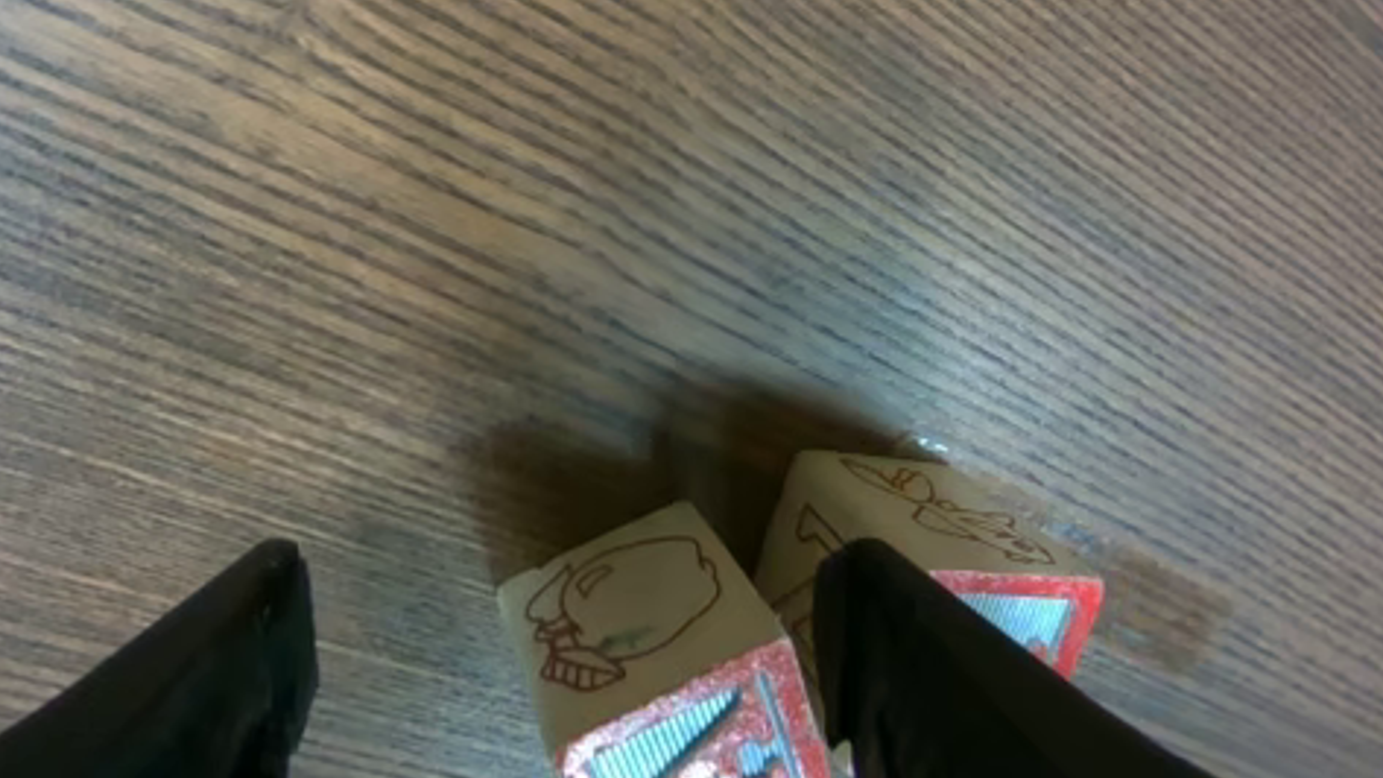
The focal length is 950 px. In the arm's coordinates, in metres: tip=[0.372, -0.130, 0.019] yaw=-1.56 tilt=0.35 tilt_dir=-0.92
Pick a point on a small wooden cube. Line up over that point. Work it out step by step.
Small wooden cube: at (653, 647)
Going straight down, the gripper lands at: (507, 455)
Gap right in the image ≈ 0.012 m
Gap up in the image ≈ -0.015 m
Image right, in the arm's axes = (cos(yaw), sin(yaw)) = (cos(-1.56), sin(-1.56)) = (0.011, -1.000)
Image up, in the arm's axes = (-sin(yaw), cos(yaw)) = (1.000, 0.011)
Move = gap right * image right + gap up * image up = 0.012 * (0.011, -1.000) + (-0.015) * (1.000, 0.011) = (-0.015, -0.012) m
Target = tip + move = (0.372, -0.130) + (-0.015, -0.012) = (0.357, -0.142) m
Distance to move = sqrt((-0.015)^2 + (-0.012)^2) = 0.019 m
Lined up already (within 0.02 m)? 0.019 < 0.02, so yes
